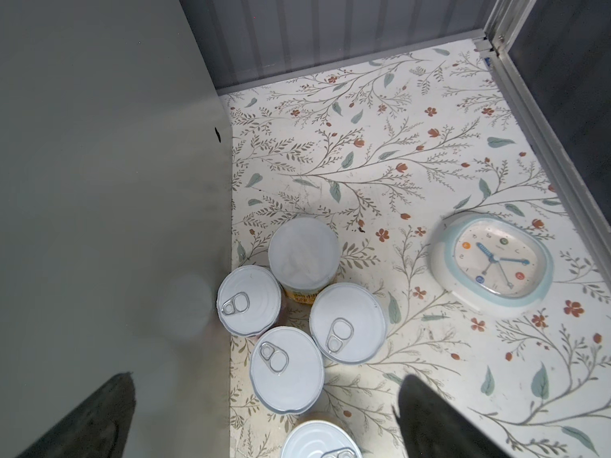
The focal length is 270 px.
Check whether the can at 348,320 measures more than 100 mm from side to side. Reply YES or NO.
NO

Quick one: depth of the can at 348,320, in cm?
27.2 cm

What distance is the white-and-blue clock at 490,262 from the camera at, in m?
0.293 m

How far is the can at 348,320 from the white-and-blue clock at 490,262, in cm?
17.1 cm

